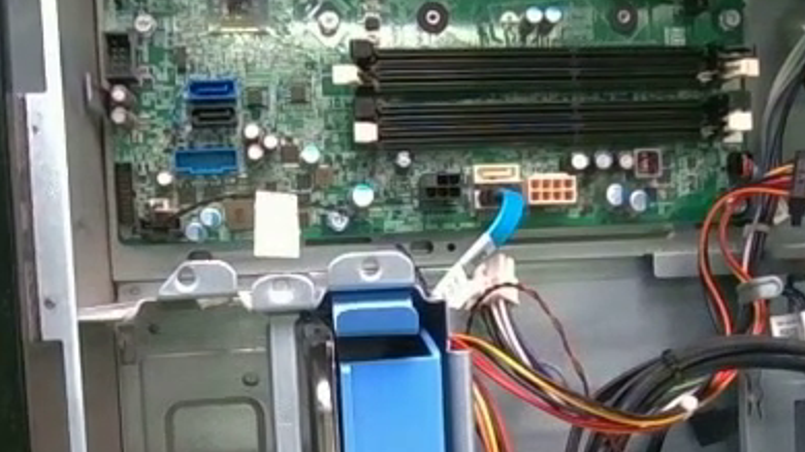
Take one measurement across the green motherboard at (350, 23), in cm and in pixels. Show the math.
Real size ≈ 24.7 cm
Endpoints: (102, 23), (742, 23)
Apparent size = 742 - 102 = 640 px
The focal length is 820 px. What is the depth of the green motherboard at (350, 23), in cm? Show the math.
Distance = focal length * real size / apparent size = 820 * 24.7 / 640 = 31.6 cm
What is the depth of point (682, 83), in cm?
31.7
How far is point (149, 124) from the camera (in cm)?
29.8
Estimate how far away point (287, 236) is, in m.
0.251
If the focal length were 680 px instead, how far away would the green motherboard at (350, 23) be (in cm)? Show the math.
Distance = focal length * real size / apparent size = 680 * 24.7 / 640 = 26.2 cm
